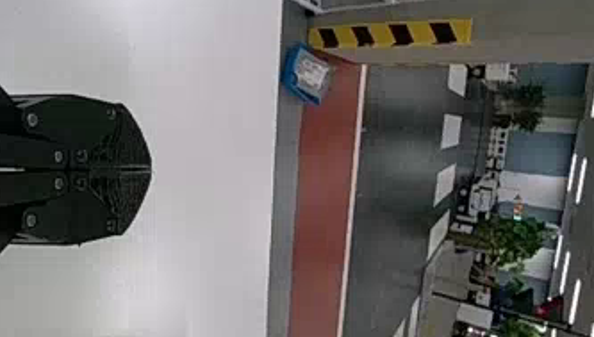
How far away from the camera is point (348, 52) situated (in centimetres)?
228.1

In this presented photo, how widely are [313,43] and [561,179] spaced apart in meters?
12.580

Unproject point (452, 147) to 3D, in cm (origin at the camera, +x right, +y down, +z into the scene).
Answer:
(283.8, -39.4, 722.6)

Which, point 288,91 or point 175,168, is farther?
point 288,91

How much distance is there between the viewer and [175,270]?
1.069ft

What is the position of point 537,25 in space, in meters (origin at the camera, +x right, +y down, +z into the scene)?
(0.963, -0.573, 1.585)

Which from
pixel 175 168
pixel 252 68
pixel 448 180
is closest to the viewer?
pixel 175 168

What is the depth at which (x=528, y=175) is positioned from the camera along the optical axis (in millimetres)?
12246

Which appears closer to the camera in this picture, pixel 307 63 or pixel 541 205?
pixel 307 63

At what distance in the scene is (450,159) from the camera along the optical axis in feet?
23.470

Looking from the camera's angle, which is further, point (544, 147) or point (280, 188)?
point (544, 147)

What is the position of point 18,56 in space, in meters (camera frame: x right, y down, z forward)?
(-0.151, -0.061, 0.201)

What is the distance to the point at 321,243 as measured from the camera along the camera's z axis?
2.746 metres

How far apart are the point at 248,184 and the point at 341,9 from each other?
1770mm

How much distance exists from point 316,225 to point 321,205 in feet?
0.456

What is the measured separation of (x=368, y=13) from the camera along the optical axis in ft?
6.198

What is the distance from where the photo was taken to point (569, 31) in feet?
5.075

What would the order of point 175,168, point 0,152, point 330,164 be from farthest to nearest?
1. point 330,164
2. point 175,168
3. point 0,152

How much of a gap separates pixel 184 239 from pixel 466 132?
9.015 metres

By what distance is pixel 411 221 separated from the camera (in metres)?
5.023

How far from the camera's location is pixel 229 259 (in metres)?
0.387

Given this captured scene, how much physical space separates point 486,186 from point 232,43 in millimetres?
10200

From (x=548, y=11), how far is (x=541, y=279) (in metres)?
11.817
